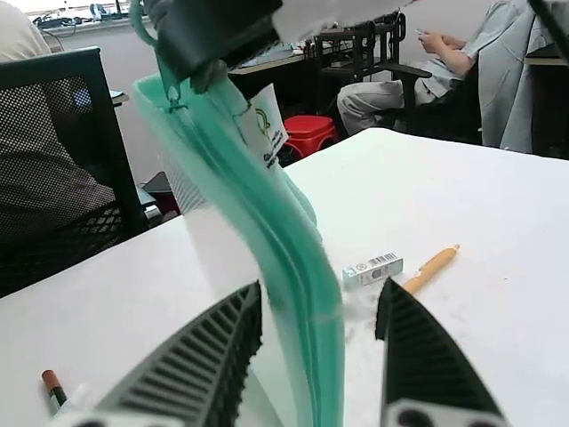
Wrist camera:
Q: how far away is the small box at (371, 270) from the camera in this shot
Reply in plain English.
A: The small box at (371, 270) is at a depth of 0.433 m.
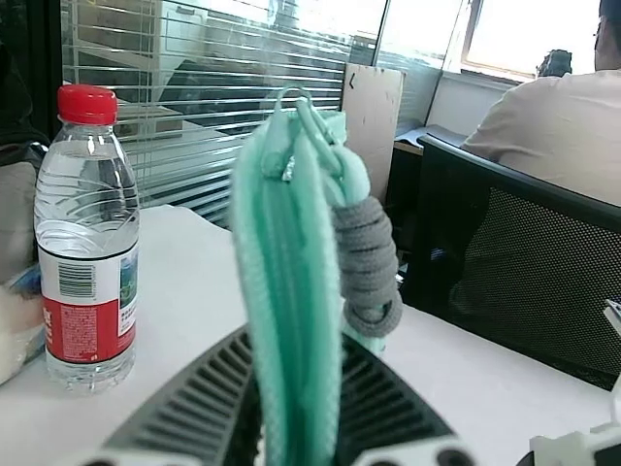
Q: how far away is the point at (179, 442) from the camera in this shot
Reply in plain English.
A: The point at (179, 442) is at a depth of 0.083 m.
